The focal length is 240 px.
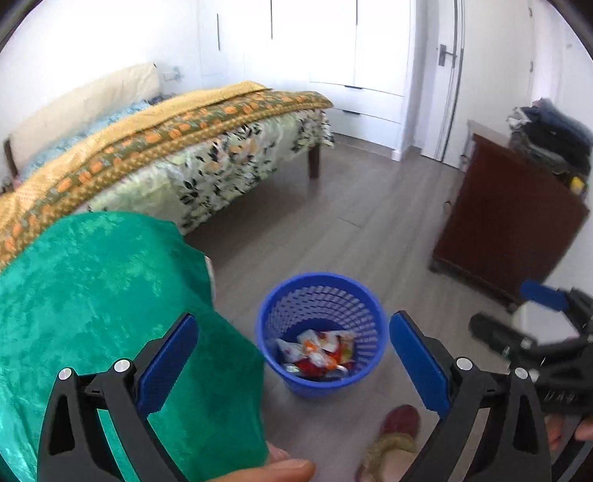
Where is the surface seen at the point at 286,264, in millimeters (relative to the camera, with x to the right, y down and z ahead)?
(-39, 89, 892)

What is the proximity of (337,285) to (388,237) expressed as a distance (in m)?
0.579

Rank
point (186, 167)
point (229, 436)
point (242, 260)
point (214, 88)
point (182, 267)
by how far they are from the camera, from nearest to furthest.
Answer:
point (229, 436), point (182, 267), point (186, 167), point (242, 260), point (214, 88)

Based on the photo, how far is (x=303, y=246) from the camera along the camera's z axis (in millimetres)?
963

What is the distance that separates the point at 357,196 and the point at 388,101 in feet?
2.818

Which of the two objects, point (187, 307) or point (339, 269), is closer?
point (187, 307)

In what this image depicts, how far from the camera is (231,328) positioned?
11.70 inches

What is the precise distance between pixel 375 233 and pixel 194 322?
100.3cm

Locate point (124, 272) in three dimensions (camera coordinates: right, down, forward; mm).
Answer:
(-219, 37, 243)

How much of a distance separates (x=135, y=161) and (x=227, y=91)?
86.8 centimetres

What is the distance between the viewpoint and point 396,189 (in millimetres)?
1309

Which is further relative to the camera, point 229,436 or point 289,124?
point 289,124

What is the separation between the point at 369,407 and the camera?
510 mm

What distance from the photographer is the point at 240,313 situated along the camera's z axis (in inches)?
28.99

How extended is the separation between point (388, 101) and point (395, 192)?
2.414ft

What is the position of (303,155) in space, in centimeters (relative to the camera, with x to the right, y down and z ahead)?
(5.1, -60.7, 161.2)

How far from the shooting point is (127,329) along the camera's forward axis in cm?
18.6

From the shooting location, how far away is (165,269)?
25.3 cm

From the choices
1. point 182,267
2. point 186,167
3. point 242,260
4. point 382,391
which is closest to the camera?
point 182,267

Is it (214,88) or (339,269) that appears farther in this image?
(214,88)

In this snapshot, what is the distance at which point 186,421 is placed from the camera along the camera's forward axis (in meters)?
0.133

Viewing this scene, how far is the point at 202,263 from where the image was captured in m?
0.381

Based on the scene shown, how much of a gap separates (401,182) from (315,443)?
1431mm
